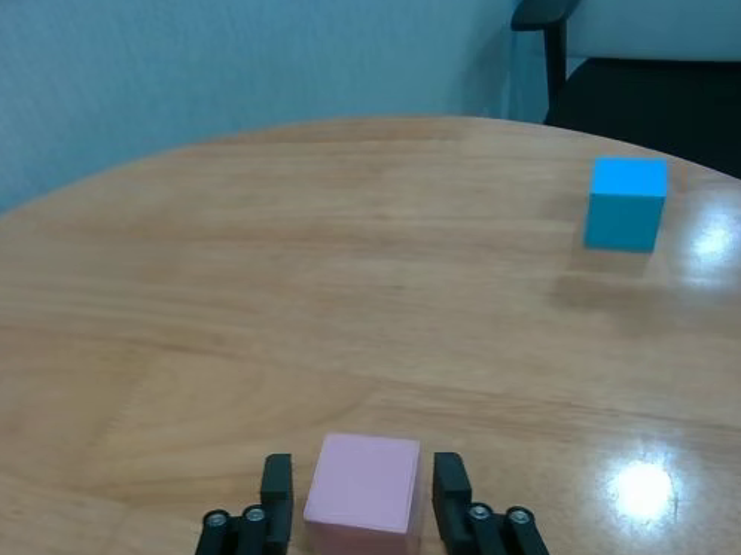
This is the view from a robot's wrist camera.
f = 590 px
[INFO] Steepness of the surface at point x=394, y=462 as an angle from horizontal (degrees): 2°
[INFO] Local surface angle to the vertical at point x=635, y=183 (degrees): 88°
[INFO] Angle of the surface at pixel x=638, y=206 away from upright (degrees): 1°
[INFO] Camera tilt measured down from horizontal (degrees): 40°
